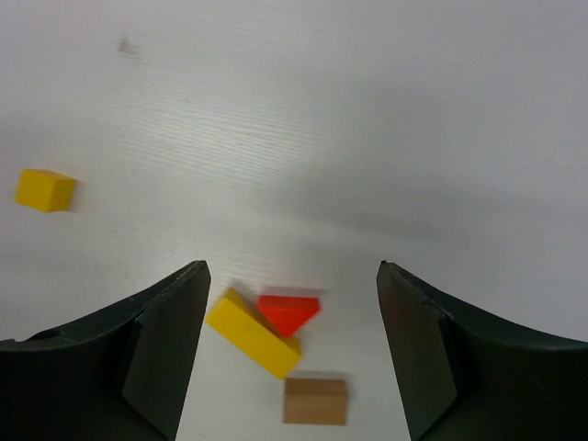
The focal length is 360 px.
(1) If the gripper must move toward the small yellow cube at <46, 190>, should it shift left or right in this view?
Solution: Left
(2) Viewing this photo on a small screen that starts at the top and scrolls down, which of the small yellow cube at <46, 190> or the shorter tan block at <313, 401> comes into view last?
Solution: The shorter tan block
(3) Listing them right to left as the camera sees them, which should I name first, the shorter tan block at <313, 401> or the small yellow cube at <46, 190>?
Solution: The shorter tan block
